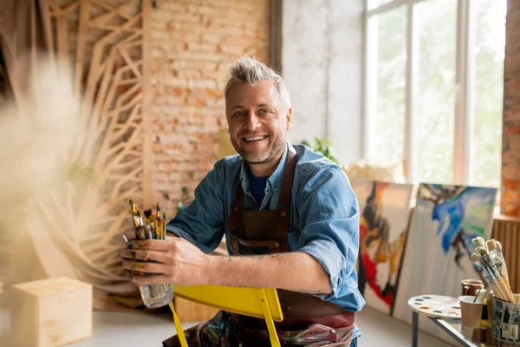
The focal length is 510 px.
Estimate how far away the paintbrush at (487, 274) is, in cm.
212.3
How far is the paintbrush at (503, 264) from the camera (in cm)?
216.6
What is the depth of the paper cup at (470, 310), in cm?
233.8
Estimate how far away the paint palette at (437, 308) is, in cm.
275.4
